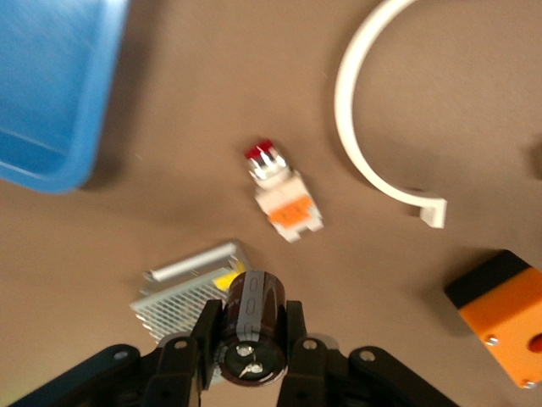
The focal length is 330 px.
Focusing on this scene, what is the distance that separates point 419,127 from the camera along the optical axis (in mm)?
259

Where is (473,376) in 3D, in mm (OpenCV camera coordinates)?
(222, 188, 360)

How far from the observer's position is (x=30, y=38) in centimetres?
23.4

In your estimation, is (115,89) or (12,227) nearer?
(115,89)

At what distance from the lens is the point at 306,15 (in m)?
0.23

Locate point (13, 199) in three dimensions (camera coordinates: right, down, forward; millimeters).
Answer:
(-225, -6, 281)

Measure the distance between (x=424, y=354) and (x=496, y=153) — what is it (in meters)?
0.22

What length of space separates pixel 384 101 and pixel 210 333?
0.21m

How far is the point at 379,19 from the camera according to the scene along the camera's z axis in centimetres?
20.7

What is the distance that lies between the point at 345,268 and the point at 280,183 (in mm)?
114

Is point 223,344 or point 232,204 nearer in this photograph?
point 223,344

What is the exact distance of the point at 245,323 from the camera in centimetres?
12.8

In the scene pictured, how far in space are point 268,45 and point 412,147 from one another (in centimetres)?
13.8

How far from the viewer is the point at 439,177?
0.901ft

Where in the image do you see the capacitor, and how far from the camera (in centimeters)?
(253, 315), 13.2 centimeters

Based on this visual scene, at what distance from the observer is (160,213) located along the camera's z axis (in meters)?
0.29

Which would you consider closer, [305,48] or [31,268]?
[305,48]

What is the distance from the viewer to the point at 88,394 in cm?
9.3
